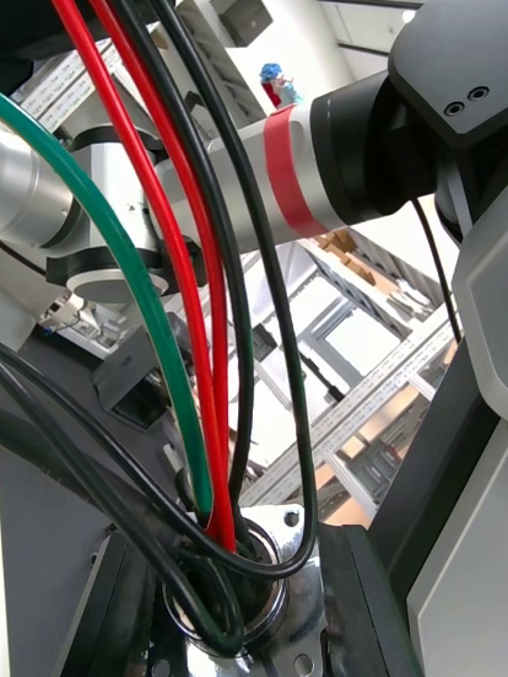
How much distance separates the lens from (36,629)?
4.235 ft

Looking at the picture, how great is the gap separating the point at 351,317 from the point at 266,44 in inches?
73.34

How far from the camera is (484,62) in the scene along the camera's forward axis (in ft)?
0.729

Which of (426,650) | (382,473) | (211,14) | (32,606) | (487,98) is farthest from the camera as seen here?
(382,473)

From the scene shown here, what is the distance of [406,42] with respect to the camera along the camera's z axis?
250mm

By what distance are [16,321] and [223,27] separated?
5.770ft

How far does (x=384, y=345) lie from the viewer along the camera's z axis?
131.71 inches

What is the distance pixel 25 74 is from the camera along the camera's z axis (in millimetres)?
139

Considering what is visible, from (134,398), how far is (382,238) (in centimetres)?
191.9

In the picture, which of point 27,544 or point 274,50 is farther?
point 274,50

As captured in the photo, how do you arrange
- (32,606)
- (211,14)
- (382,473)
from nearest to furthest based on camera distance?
(32,606), (211,14), (382,473)

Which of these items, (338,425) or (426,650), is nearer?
(426,650)

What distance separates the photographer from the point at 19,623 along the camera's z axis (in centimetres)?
126.6

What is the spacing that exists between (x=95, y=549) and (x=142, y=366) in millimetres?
1092

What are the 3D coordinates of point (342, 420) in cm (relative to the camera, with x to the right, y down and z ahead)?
(49.0, 45.3, 267.7)

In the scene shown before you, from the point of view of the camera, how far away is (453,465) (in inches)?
6.77

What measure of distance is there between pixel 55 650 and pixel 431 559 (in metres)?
1.480

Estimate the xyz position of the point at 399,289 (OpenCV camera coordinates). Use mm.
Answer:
(1004, -341, 3327)

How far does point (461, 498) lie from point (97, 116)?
2.813 m

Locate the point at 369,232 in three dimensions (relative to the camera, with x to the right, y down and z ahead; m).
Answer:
(0.796, -0.727, 3.295)

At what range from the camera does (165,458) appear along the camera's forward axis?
108.57 inches

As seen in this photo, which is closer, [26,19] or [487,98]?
[26,19]

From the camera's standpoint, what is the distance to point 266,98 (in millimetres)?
2610
